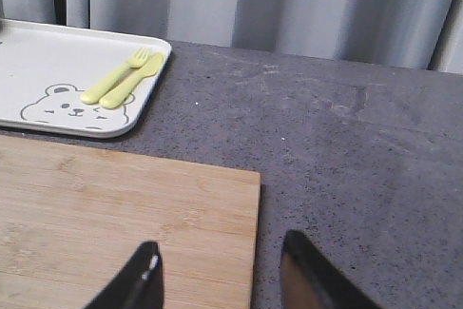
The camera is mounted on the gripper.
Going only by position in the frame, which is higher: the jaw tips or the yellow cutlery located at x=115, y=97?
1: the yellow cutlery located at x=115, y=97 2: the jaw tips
1
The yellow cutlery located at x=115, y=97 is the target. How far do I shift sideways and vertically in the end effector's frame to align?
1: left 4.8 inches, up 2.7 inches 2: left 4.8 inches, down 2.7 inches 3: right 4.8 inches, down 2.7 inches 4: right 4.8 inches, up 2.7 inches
2
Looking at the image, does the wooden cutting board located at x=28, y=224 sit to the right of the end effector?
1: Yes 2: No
2
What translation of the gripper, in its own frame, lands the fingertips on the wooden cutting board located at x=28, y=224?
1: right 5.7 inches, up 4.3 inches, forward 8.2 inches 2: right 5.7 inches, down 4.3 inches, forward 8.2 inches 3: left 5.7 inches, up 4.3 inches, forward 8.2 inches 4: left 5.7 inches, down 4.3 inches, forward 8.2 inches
4
